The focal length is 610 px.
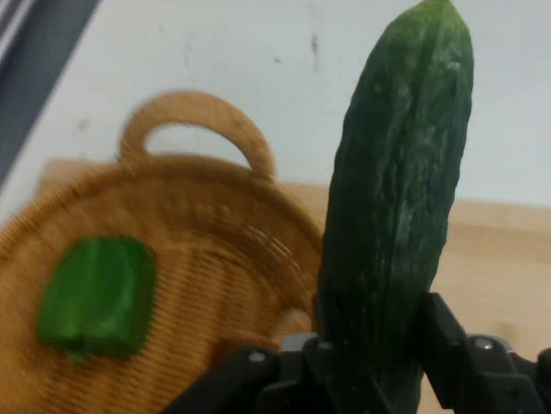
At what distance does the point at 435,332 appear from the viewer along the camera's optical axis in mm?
150

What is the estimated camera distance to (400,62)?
0.15 m

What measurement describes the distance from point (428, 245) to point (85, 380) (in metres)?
0.34

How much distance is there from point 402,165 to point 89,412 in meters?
0.35

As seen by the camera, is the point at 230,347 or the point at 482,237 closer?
the point at 230,347

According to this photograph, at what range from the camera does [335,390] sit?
0.364ft

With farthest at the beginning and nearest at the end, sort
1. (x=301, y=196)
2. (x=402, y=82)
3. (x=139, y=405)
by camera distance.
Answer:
1. (x=301, y=196)
2. (x=139, y=405)
3. (x=402, y=82)

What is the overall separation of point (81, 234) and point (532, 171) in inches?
13.59

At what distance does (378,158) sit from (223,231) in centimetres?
31.2

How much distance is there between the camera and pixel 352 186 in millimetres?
159

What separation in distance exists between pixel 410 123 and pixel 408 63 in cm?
1.5

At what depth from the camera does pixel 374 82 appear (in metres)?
0.15

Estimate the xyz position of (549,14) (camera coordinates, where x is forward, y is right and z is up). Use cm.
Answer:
(53.7, 23.8, 16.7)

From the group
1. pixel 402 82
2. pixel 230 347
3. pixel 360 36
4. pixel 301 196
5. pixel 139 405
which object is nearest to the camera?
pixel 402 82

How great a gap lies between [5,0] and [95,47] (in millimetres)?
127

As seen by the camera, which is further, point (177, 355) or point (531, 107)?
point (531, 107)

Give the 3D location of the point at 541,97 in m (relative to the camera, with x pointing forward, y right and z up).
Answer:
(0.505, 0.217, 0.089)

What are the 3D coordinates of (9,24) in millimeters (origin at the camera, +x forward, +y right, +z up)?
(614, -263, 180)

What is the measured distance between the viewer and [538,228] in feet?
1.51

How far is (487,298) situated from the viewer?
0.44 m

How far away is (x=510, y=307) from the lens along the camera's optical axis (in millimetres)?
437

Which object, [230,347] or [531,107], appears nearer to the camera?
[230,347]

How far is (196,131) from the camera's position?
524mm
